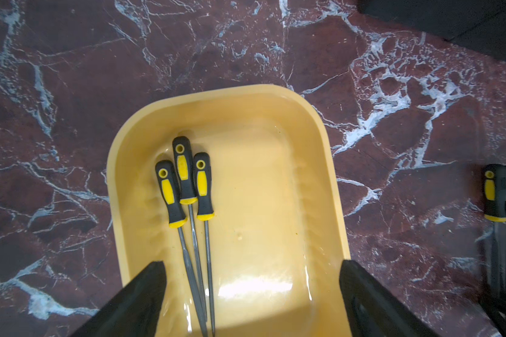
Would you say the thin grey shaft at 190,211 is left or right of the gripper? left
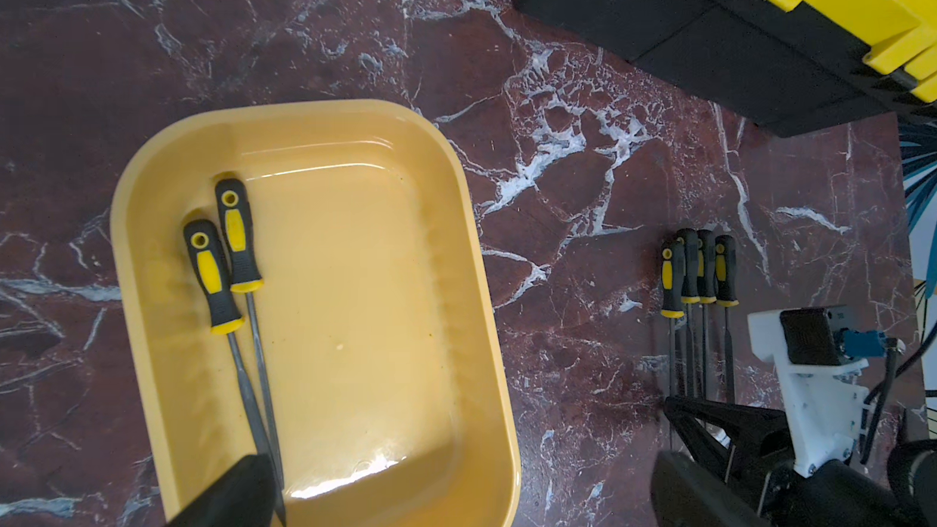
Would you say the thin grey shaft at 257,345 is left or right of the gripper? left
